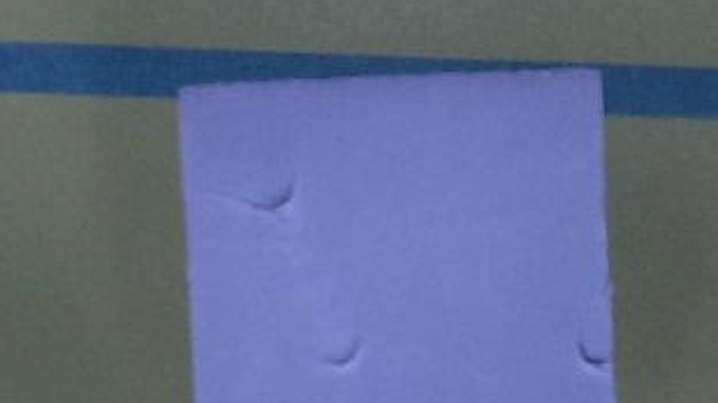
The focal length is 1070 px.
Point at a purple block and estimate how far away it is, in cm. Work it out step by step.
Position in the image: (404, 292)
Opposite edges: (191, 292), (607, 273)
Apparent size = √((607 - 191)² + (292 - 273)²) = 416 px
True size ≈ 5.9 cm
Depth = focal length · true size / apparent size = 1070 · 5.9 / 416 = 15.2 cm
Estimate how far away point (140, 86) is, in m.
0.206
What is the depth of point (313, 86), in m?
0.149
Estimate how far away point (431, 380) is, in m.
0.151
